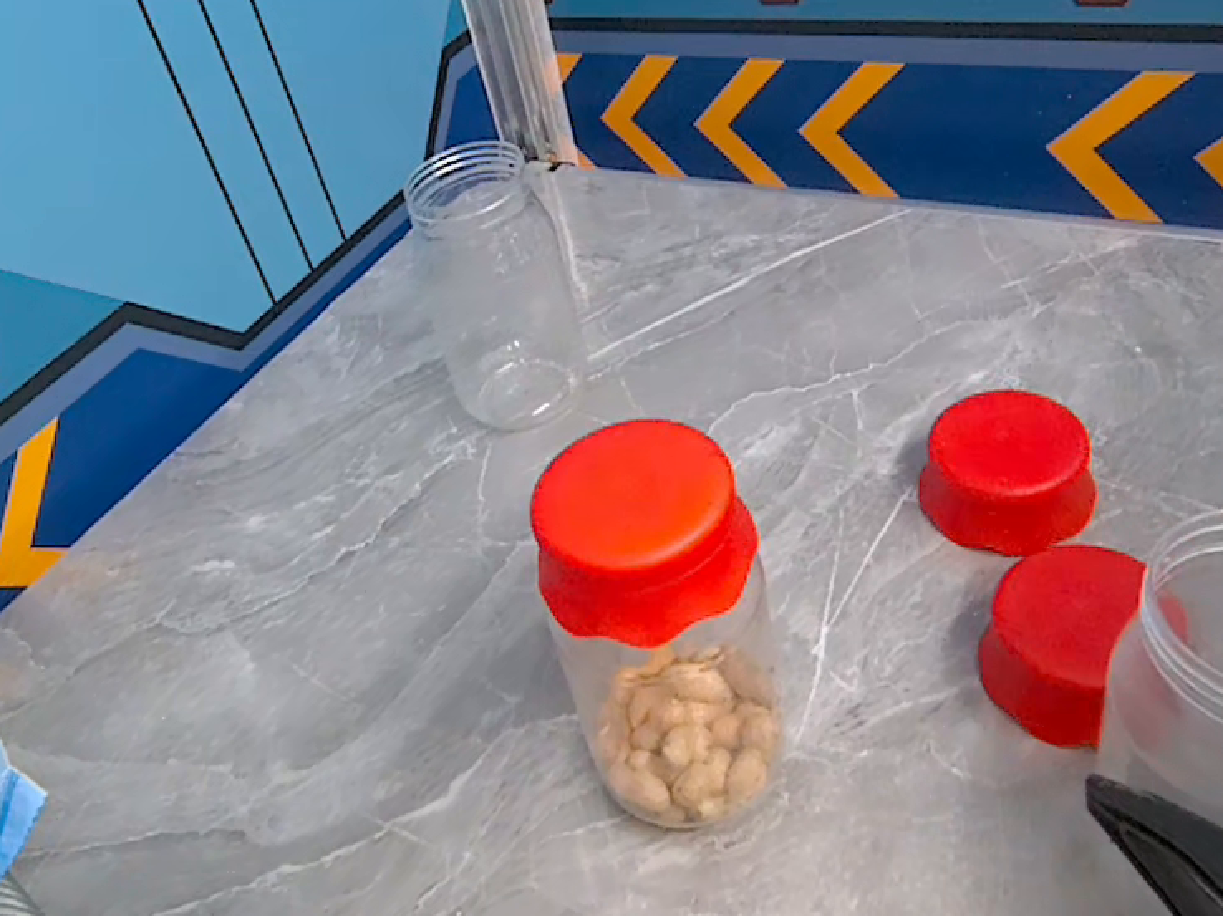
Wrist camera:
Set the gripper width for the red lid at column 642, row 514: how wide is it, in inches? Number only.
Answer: 2.6
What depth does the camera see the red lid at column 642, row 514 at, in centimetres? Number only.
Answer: 33.9
